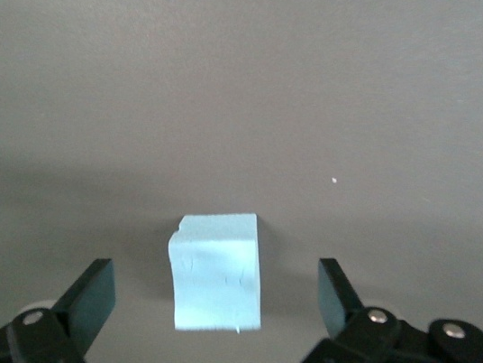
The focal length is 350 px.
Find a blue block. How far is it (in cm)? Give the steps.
Pixel: (216, 273)
Opposite edges: (213, 215), (216, 330)
Apparent size = √((216 − 213)² + (330 − 215)²) = 115 px
Physical size ≈ 8.3 cm
Distance from the camera = focal length × physical size ÷ apparent size = 350 × 8.3 ÷ 115 = 25.3 cm
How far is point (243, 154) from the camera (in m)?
0.283
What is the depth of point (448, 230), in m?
0.283
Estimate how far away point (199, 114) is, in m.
0.281
